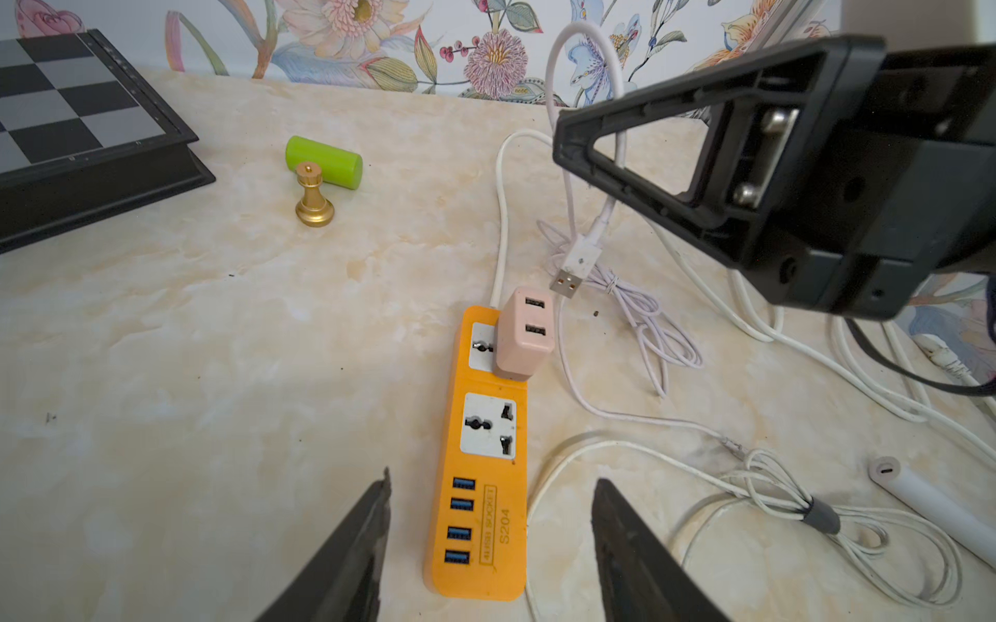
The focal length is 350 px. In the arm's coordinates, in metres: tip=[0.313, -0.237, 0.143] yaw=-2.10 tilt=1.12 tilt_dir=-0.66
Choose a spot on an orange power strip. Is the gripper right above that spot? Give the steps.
Orange power strip: at (512, 538)
Spot straight below the gripper: (439, 535)
Error right in the image: about 0.038 m
Error up in the image: about -0.001 m
Image right, in the arm's axes = (cos(yaw), sin(yaw)) = (cos(-2.10), sin(-2.10)) = (-0.505, -0.863)
Image up, in the arm's axes = (-sin(yaw), cos(yaw)) = (0.863, -0.505)
Move = error right * image right + error up * image up = 0.038 * (-0.505, -0.863) + (-0.001) * (0.863, -0.505) = (-0.020, -0.032) m
Goal = tip + move = (0.313, -0.237) + (-0.020, -0.032) = (0.293, -0.269) m
Distance to move = sqrt((-0.020)^2 + (-0.032)^2) = 0.038 m
Lined up (within 0.02 m)? 0.038 >= 0.02, so no
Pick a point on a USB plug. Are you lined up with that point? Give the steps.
USB plug: at (569, 273)
Spot straight below the gripper: (439, 535)
Error right in the image: about 0.034 m
Error up in the image: about 0.084 m
Image right, in the arm's axes = (cos(yaw), sin(yaw)) = (cos(-2.10), sin(-2.10)) = (-0.505, -0.863)
Image up, in the arm's axes = (-sin(yaw), cos(yaw)) = (0.863, -0.505)
Move = error right * image right + error up * image up = 0.034 * (-0.505, -0.863) + 0.084 * (0.863, -0.505) = (0.055, -0.072) m
Goal = tip + move = (0.313, -0.237) + (0.055, -0.072) = (0.368, -0.309) m
Distance to move = sqrt(0.055^2 + (-0.072)^2) = 0.091 m
Lined up (within 0.02 m)? 0.091 >= 0.02, so no
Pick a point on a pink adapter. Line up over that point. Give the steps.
Pink adapter: at (525, 336)
Spot straight below the gripper: (439, 535)
Error right in the image: about 0.034 m
Error up in the image: about 0.087 m
Image right, in the arm's axes = (cos(yaw), sin(yaw)) = (cos(-2.10), sin(-2.10)) = (-0.505, -0.863)
Image up, in the arm's axes = (-sin(yaw), cos(yaw)) = (0.863, -0.505)
Move = error right * image right + error up * image up = 0.034 * (-0.505, -0.863) + 0.087 * (0.863, -0.505) = (0.058, -0.073) m
Goal = tip + move = (0.313, -0.237) + (0.058, -0.073) = (0.371, -0.310) m
Distance to move = sqrt(0.058^2 + (-0.073)^2) = 0.093 m
Lined up already (within 0.02 m)? 0.093 >= 0.02, so no
